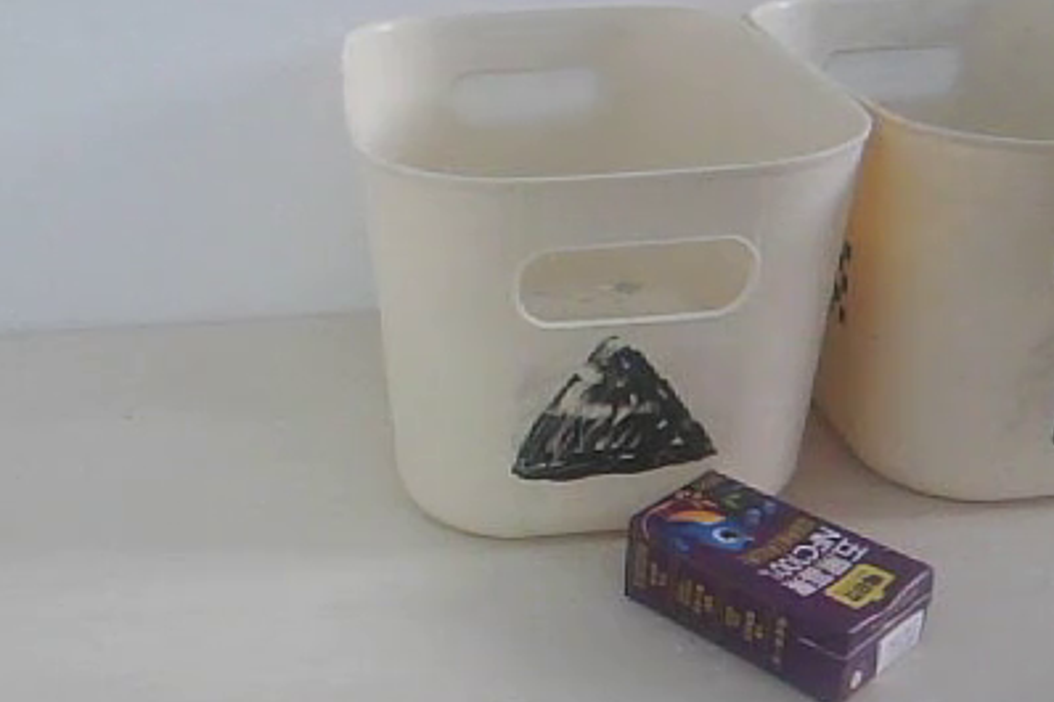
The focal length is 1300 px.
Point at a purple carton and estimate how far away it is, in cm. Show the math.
Pixel: (787, 589)
Edge pixels: (635, 524), (907, 648)
Span in pixels = sqrt((907 - 635)**2 + (648 - 524)**2) = 299 px
Actual span ~ 9.3 cm
Distance = focal length * actual span / span in pixels = 1300 * 9.3 / 299 = 40.4 cm
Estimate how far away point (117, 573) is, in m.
0.475
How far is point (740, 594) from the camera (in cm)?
40.6
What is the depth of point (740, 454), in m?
0.471
